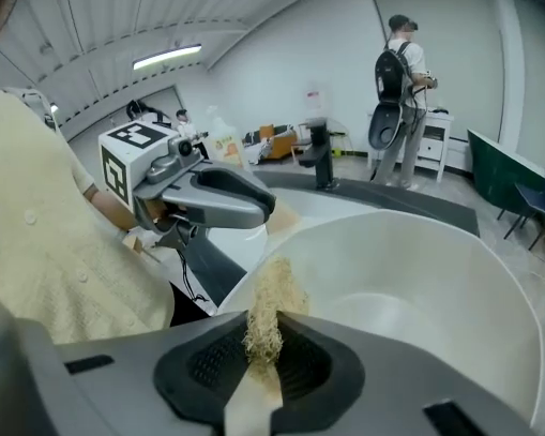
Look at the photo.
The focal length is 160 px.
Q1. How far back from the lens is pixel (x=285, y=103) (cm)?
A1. Roughly 284.0cm

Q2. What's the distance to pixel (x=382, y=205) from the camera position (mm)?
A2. Roughly 357mm

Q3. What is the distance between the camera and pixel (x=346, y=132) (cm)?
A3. Roughly 245.9cm

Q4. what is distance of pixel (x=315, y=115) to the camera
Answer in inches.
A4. Roughly 103.5in

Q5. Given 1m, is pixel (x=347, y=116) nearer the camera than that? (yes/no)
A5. No

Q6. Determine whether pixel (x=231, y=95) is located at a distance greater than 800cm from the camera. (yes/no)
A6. No

